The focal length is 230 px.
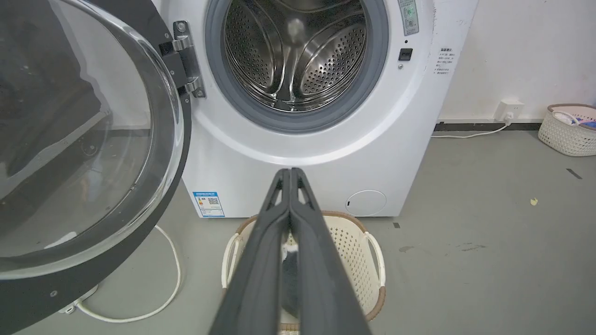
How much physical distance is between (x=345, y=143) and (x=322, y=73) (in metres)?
0.37

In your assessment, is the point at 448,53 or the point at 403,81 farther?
the point at 403,81

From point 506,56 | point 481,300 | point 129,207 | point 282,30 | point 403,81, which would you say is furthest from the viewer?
point 506,56

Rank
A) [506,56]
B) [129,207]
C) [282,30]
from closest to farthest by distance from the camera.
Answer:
[129,207]
[282,30]
[506,56]

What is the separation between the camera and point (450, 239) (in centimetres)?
64.8

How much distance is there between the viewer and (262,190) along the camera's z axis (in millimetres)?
615

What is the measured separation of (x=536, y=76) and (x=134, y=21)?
1.44m

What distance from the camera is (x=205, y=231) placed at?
69.3 centimetres

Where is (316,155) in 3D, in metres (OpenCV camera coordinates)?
(0.052, -0.016, 0.560)

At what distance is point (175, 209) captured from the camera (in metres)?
0.77

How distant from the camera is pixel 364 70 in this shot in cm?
44.7

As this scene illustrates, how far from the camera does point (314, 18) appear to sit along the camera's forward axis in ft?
2.30

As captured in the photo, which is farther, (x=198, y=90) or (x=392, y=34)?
(x=198, y=90)

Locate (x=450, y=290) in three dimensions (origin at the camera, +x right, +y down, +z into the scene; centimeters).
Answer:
(37.9, 31.2, 53.8)

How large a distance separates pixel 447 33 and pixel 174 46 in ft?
1.54

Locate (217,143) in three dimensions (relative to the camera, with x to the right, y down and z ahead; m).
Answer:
(-0.180, -0.043, 0.525)

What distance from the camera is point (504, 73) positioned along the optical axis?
0.94 meters

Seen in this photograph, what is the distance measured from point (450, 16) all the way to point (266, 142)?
1.390ft

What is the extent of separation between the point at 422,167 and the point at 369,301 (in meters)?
0.65

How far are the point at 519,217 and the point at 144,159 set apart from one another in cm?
103.1

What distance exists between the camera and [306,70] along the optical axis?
79.9cm

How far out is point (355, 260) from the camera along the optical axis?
0.53m

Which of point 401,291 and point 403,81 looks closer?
point 403,81
